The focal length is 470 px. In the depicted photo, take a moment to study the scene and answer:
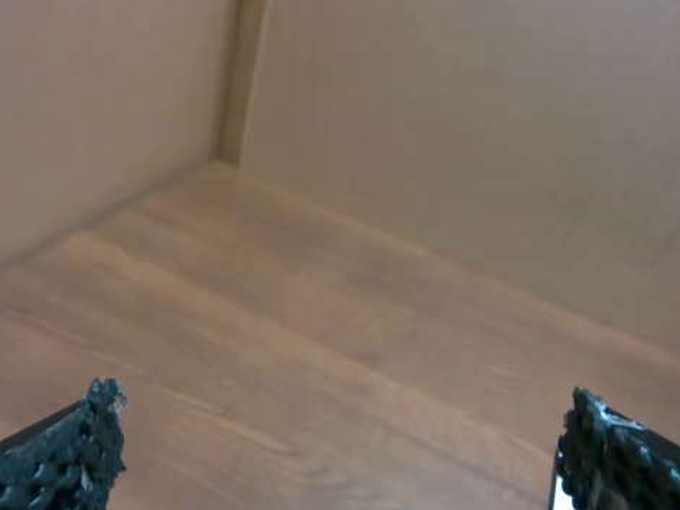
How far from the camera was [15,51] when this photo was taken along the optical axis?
538 millimetres

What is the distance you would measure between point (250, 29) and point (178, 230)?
1.362 feet

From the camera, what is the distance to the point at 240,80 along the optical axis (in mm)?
952

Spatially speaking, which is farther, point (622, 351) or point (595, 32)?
point (622, 351)

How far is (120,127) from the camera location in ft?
2.47

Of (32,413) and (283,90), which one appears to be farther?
(283,90)

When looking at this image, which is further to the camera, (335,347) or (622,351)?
(622,351)

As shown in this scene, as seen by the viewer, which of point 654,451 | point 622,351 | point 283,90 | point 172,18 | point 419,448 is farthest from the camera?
point 283,90

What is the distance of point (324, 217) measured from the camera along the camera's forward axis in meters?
0.95

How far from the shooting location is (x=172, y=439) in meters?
0.50

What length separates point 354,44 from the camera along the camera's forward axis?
83.7cm

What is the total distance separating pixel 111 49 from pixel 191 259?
32.0cm

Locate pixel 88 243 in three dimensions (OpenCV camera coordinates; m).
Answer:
(-0.382, -0.018, 0.717)

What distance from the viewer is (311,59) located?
0.88 meters

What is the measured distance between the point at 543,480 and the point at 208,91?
87.2 centimetres

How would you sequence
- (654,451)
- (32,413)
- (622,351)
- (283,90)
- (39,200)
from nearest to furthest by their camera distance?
(654,451), (32,413), (39,200), (622,351), (283,90)

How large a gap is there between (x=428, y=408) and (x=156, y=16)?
2.293 feet

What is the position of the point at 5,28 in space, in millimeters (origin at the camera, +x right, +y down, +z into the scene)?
(-367, -248, 515)

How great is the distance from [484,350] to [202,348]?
1.394ft

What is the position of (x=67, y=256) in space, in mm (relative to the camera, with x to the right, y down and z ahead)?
(-395, 2, 683)

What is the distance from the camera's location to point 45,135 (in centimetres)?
62.3

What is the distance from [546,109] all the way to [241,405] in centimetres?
65.6

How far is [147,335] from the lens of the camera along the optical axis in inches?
23.61
